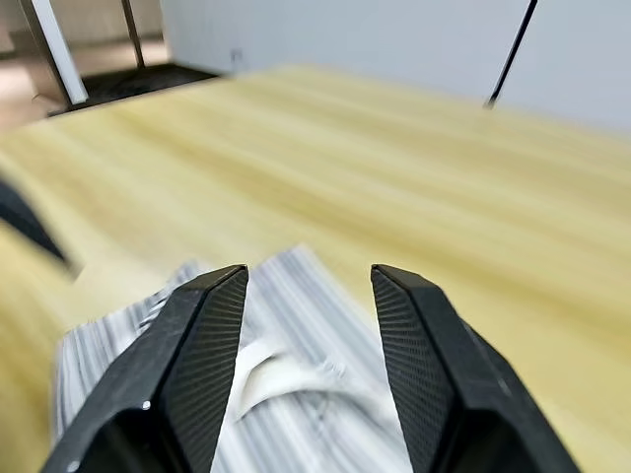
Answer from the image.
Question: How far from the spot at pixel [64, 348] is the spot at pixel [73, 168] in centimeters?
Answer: 29.7

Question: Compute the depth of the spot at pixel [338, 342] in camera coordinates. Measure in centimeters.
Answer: 23.8

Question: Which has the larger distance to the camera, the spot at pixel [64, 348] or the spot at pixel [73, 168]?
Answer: spot at pixel [73, 168]

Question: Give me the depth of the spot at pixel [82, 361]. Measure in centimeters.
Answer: 21.6

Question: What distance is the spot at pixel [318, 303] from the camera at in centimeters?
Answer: 26.5

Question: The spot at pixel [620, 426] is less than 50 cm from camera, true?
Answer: yep

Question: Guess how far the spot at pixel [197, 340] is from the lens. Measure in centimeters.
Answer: 6.4

